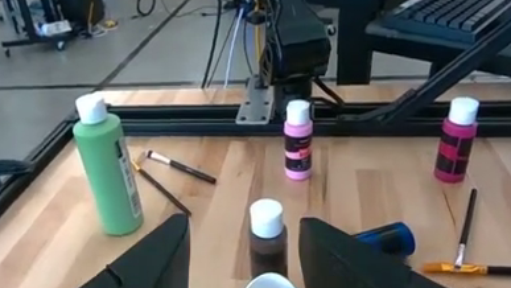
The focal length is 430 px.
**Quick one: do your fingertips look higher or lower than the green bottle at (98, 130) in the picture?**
lower

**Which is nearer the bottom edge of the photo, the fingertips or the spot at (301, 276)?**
the spot at (301, 276)

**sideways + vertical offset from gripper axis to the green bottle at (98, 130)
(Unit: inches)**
left by 4.7; down by 2.5

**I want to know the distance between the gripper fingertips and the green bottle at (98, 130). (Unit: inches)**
13.5

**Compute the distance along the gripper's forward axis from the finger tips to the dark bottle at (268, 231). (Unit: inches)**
8.4

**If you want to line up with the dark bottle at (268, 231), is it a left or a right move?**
right

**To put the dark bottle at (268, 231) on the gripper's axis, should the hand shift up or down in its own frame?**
down

